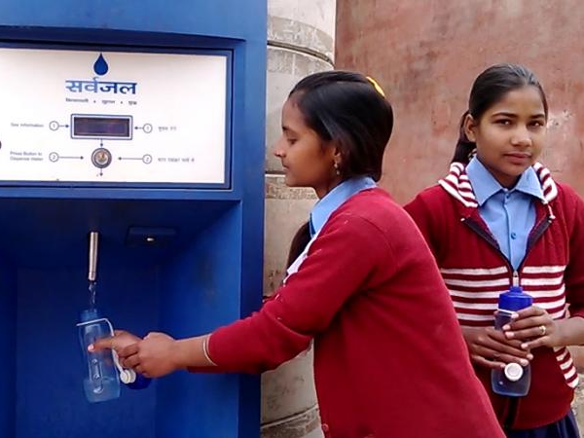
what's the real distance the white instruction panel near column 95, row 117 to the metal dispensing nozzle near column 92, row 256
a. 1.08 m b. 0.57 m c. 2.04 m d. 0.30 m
d
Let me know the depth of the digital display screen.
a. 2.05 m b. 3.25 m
a
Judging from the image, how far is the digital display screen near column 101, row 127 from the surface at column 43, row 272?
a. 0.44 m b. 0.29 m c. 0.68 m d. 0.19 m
a
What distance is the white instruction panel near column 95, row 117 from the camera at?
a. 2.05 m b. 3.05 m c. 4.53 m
a
